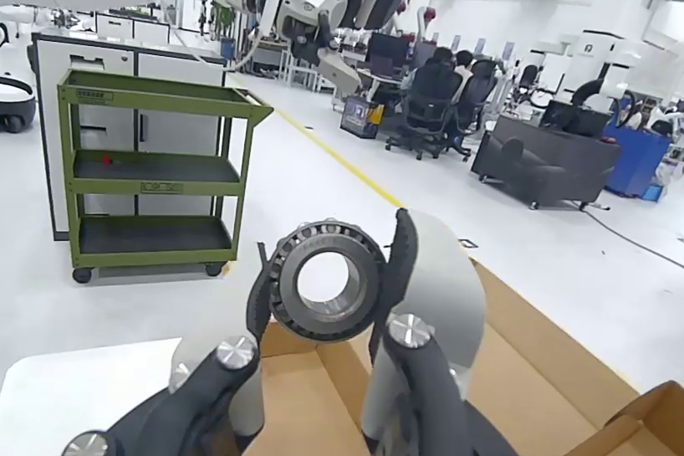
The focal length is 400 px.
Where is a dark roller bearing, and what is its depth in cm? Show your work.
Location: (341, 317)
Edge pixels: (311, 339), (338, 221)
Size in the image = sqrt((338 - 311)^2 + (339 - 221)^2) = 121 px
Actual size: about 3.6 cm
Depth = focal length * actual size / size in the image = 400 * 3.6 / 121 = 11.9 cm
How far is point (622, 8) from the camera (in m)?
4.35
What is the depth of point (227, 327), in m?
0.10
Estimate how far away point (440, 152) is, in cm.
372.3
